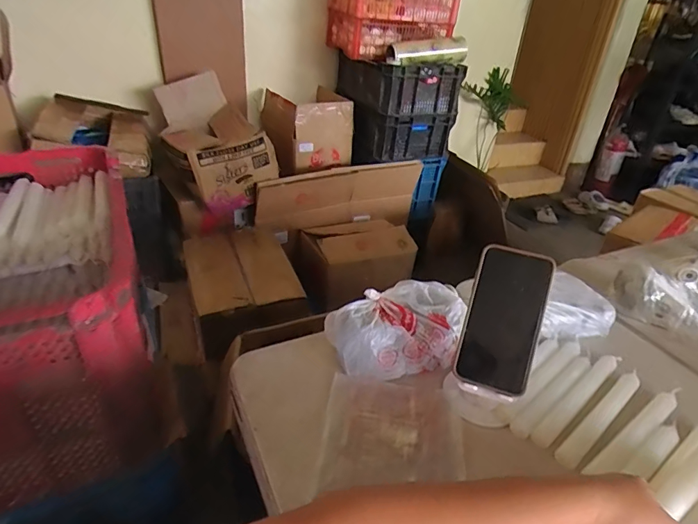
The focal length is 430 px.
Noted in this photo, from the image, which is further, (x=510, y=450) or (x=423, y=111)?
(x=423, y=111)

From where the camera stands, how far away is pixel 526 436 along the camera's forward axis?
1.656ft

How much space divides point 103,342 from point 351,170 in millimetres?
1451

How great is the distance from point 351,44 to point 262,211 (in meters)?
0.960

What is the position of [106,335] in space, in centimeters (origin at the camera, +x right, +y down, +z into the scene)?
(-26.8, 8.1, 48.1)

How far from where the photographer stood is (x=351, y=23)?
201.3cm

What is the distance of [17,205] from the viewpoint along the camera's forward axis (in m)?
0.814

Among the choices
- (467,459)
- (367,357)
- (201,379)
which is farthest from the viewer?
(201,379)

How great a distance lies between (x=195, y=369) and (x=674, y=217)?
1.673 m

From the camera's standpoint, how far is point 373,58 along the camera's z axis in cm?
198.6

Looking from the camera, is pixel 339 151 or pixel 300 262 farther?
pixel 339 151

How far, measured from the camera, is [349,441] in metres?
0.465

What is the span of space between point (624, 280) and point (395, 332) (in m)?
0.461

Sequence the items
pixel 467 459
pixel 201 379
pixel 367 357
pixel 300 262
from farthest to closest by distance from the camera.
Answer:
pixel 300 262, pixel 201 379, pixel 367 357, pixel 467 459

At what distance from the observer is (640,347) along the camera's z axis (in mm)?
664

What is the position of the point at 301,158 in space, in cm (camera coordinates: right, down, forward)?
(-20.9, -45.9, 192.2)

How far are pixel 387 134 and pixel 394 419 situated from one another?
1.587 m

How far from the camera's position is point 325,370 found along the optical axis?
56.7 centimetres

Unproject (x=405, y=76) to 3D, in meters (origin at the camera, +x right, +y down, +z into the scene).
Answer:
(0.237, -0.769, 1.806)

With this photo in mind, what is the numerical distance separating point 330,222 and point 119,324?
4.682 ft

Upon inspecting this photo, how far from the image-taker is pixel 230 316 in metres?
1.245

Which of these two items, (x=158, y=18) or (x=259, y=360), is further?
(x=158, y=18)

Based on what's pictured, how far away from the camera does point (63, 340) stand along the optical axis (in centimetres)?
45.2
